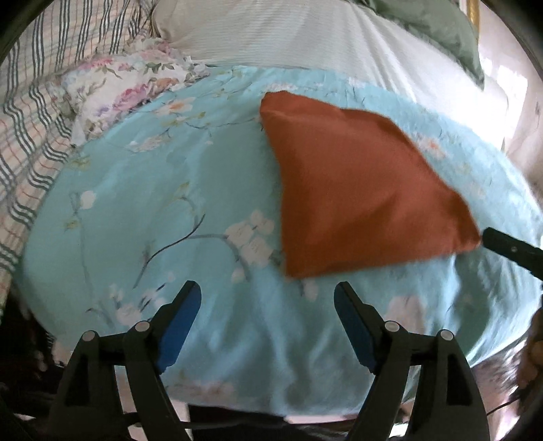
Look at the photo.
[request] Does the surface at (x=141, y=108) lie farther from the camera than the surface at (x=344, y=237)? (Y/N)
[reply] Y
[request] Does the surface at (x=396, y=337) lie farther from the camera than the surface at (x=175, y=174)? (Y/N)
[reply] N
[request] Does the surface at (x=256, y=196) lie farther from the camera than the surface at (x=328, y=258)? (Y/N)
[reply] Y
